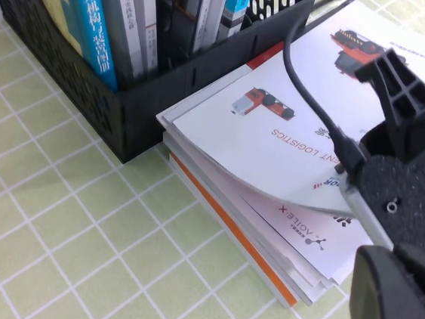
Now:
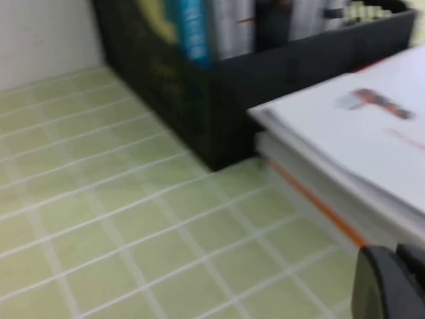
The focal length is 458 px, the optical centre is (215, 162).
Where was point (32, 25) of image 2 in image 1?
out of view
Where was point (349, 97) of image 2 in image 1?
[241, 101]
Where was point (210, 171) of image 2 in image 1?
[122, 162]
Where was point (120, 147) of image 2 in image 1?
[34, 138]
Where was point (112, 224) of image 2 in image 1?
[37, 228]
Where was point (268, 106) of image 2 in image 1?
[172, 116]
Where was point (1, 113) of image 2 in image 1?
out of view
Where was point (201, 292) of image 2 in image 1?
[119, 288]
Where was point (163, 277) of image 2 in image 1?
[87, 276]
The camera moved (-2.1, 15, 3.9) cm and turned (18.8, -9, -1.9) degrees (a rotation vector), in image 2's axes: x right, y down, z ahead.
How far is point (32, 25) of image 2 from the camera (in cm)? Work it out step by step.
Match in image 1: out of view, so can't triangulate
Depth ≈ 54.3 cm
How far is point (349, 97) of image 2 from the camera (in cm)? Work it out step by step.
Match in image 1: (241, 101)
Lens distortion: small
Corrected for the turn = (241, 101) rotated by (-18.8, 9, 1.9) degrees = (315, 256)
Shift in y = 256 - 97 = 159 px
Pixels from centre = 256 - 162 = 94 px
Depth = (focal length · move down - pixels from centre · move ahead) / shift = (458 · 15 - 94 · 3.9) / 159 = (6870 - 366.6) / 159 = 6503.4 / 159 = 40.9 cm
